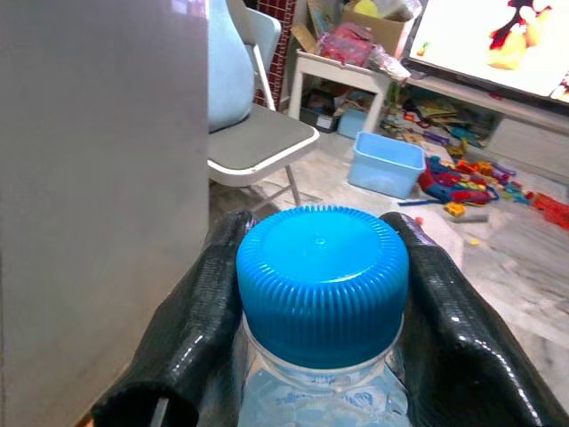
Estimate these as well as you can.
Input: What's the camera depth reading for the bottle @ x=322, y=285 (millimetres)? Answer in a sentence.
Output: It's about 60 mm away.
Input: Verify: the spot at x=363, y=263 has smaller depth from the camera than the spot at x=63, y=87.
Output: Yes
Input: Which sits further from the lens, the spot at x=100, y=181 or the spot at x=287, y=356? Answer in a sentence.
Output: The spot at x=100, y=181 is further.
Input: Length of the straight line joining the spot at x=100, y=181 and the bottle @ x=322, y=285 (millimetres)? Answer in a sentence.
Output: The distance is about 436 mm.
